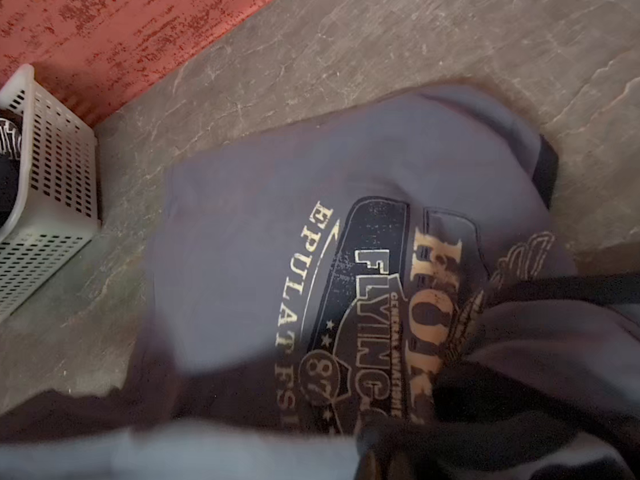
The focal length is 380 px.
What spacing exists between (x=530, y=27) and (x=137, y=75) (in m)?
0.567

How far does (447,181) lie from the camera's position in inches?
10.56

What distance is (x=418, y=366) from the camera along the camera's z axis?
24.2 centimetres

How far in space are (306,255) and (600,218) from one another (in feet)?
0.692

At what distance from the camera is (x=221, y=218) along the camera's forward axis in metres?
0.405

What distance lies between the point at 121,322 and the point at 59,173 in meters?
0.209

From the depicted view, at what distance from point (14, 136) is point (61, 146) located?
0.079 m

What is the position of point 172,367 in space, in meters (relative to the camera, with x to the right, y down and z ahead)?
(-0.138, 0.115, 0.390)

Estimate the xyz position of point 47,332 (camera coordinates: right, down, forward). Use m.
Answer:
(-0.377, 0.124, 0.605)

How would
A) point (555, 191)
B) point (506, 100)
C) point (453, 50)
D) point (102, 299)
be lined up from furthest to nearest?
point (102, 299), point (453, 50), point (506, 100), point (555, 191)

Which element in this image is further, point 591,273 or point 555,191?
point 555,191

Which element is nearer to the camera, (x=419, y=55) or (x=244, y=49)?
(x=419, y=55)

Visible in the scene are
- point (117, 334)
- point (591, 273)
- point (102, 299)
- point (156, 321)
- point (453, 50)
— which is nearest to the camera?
point (591, 273)

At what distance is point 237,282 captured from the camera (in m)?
0.363

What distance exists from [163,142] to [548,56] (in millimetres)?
474

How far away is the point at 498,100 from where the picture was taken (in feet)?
0.885

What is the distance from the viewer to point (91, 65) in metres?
0.627

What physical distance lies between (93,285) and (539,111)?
56.7 centimetres

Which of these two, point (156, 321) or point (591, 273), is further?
point (156, 321)

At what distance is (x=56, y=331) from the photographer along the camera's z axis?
0.593 m

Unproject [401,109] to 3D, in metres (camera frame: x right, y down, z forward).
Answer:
(0.066, -0.097, 0.303)

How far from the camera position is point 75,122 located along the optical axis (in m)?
0.645

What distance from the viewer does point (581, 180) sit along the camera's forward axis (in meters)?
0.232
